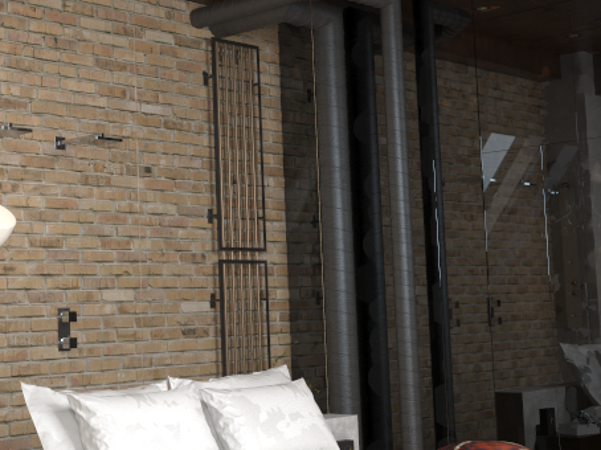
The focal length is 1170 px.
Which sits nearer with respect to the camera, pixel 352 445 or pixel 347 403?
pixel 352 445

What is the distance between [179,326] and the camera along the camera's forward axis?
5.95 metres

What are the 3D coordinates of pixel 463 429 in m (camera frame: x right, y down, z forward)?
(0.99, 1.24, 7.25)

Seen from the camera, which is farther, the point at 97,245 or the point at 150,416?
the point at 97,245

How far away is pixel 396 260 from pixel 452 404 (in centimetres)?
94

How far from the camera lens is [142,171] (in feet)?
19.1

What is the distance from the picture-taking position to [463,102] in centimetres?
731

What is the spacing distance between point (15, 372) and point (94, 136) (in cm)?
120

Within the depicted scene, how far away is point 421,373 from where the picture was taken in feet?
24.5

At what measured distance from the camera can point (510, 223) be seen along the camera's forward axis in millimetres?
7083

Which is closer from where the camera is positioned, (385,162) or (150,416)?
(150,416)

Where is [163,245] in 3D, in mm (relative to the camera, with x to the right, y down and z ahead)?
(-693, 104, 5908)

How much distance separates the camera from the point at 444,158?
24.3 feet

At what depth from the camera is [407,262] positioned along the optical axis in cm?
729

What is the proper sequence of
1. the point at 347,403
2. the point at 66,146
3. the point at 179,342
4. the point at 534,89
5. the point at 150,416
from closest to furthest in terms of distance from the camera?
the point at 150,416, the point at 66,146, the point at 179,342, the point at 534,89, the point at 347,403

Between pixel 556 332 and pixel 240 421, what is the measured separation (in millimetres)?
2289

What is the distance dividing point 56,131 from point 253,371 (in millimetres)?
1762

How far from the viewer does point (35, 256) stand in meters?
5.30

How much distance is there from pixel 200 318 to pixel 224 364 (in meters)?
0.30

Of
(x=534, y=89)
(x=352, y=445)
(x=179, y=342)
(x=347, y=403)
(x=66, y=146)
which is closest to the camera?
(x=66, y=146)

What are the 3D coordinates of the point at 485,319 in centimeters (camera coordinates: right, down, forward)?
(110, 57, 717)

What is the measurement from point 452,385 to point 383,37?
2.20m

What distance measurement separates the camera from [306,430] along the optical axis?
566cm
